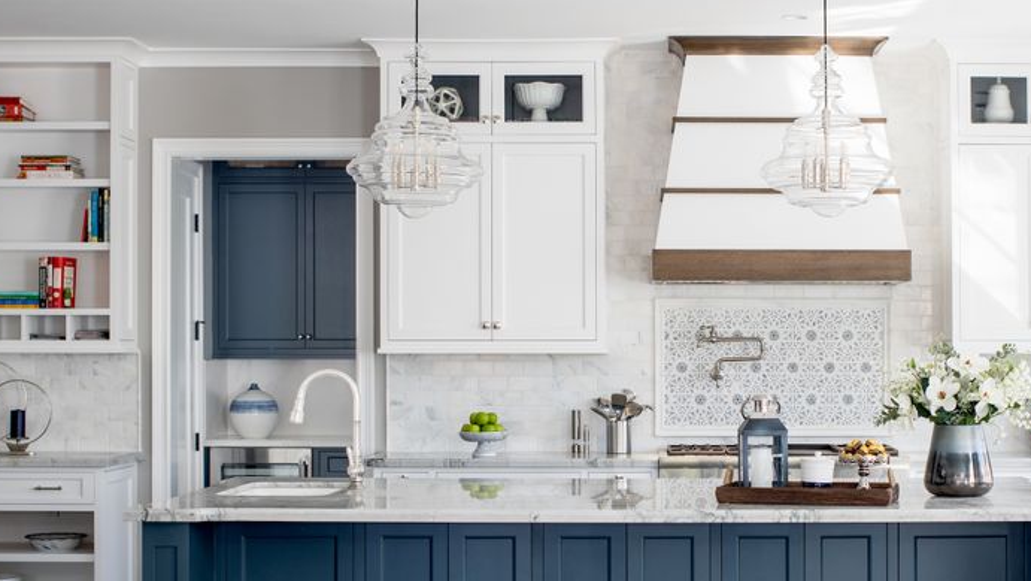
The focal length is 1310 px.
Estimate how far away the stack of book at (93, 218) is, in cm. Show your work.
Edges: (96, 188), (93, 243)
True span ≈ 25.5 cm
Span in pixels = √((96 − 93)² + (243 − 188)²) = 55 px
Distance = focal length × true span ÷ span in pixels = 1310 × 25.5 ÷ 55 = 607.4 cm
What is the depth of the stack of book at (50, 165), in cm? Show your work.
Edges: (17, 166), (83, 166)
True span ≈ 30.8 cm
Span in pixels = 83 − 17 = 66 px
Distance = focal length × true span ÷ span in pixels = 1310 × 30.8 ÷ 66 = 611.3 cm
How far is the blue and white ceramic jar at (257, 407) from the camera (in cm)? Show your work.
Edges: (253, 382), (253, 439)
True span ≈ 29.6 cm
Span in pixels = 439 − 382 = 57 px
Distance = focal length × true span ÷ span in pixels = 1310 × 29.6 ÷ 57 = 680.3 cm
